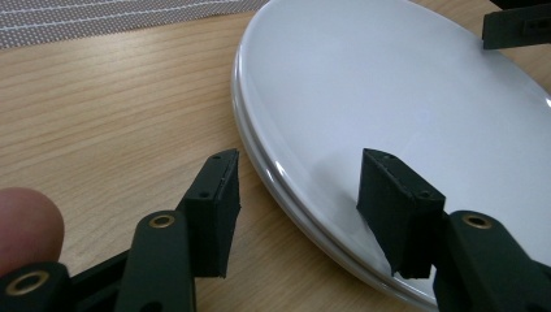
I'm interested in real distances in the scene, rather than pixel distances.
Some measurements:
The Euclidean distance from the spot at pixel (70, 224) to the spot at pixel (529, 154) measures 239 mm.
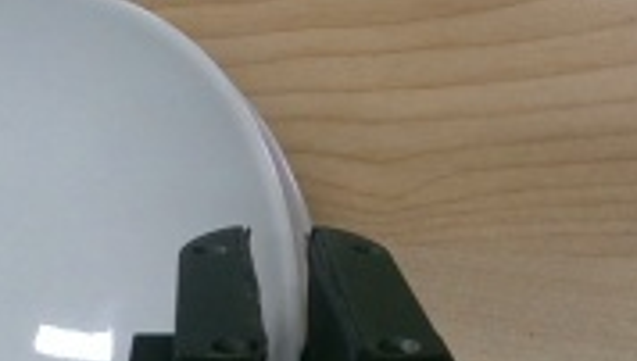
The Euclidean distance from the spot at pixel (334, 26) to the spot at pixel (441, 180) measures 52 mm.
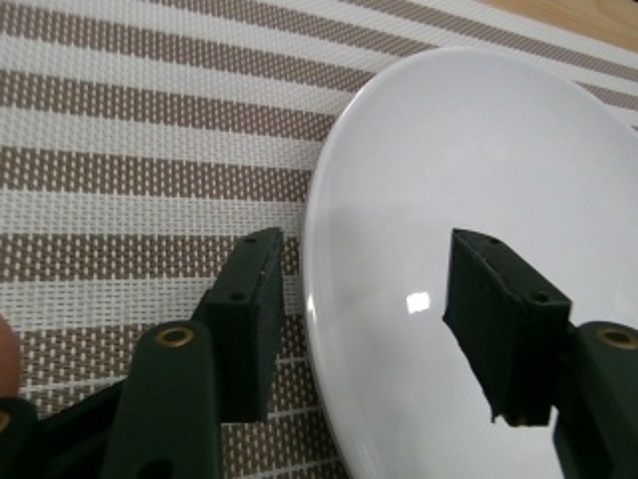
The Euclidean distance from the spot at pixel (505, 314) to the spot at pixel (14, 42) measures 138 mm.
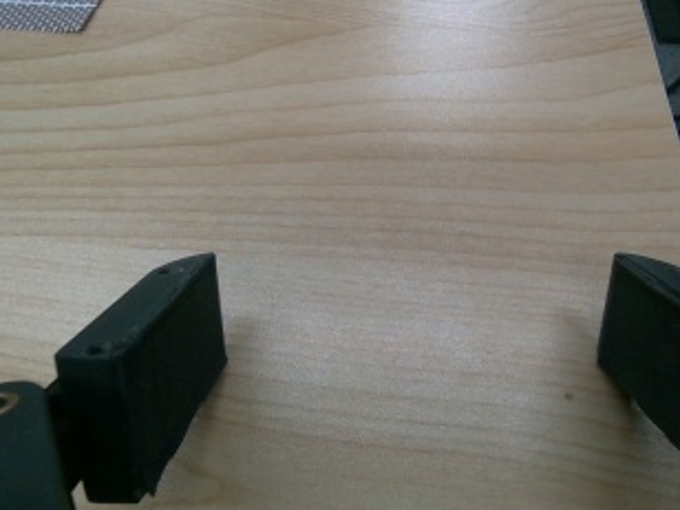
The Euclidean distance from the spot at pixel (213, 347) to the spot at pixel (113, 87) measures 97 mm.
